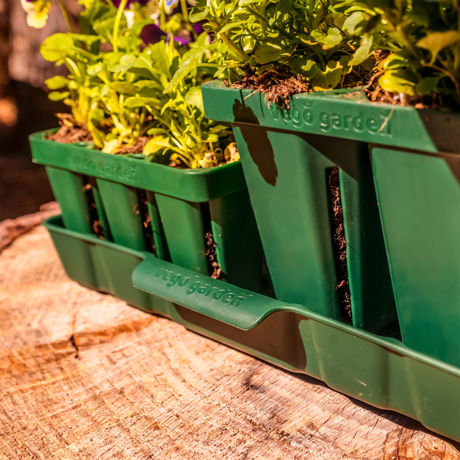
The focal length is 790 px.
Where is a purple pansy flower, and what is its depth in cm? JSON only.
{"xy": [157, 35], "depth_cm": 57.8}
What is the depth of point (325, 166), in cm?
40.9
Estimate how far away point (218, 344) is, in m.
0.515
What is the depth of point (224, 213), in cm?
49.0
